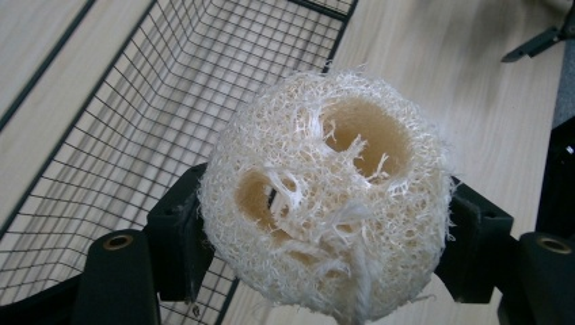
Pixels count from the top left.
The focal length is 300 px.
how far away is the surface at (206, 68) from the camera in this shot
Roughly is fine. Spell it out.
thirty centimetres

Find the depth of the loofah sponge at (326, 197). Roughly is fine. Spell it out.
seven centimetres

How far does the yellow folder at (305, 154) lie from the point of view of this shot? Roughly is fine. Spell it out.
not found

